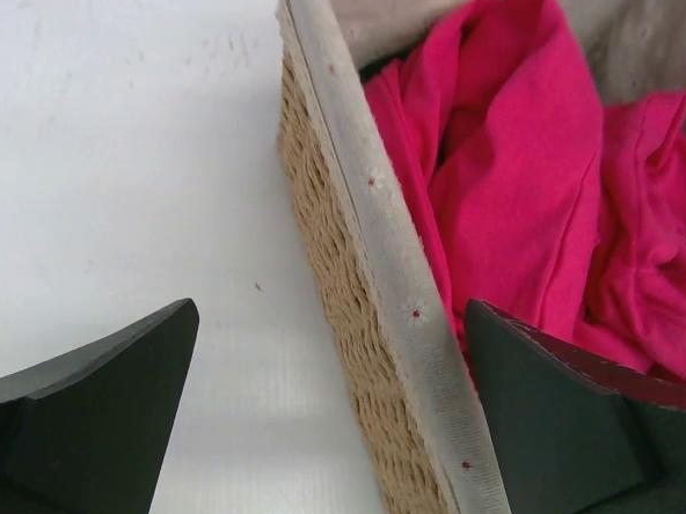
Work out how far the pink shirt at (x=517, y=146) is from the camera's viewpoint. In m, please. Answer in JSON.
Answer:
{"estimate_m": 0.203}
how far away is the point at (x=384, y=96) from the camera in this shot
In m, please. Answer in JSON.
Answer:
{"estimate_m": 0.237}
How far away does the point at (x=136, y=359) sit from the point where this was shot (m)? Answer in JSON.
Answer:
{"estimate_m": 0.104}
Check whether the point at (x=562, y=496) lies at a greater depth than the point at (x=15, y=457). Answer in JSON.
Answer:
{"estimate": true}
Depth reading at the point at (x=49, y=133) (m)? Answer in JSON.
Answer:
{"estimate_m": 0.319}
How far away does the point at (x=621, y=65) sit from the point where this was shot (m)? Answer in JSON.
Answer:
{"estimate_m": 0.311}
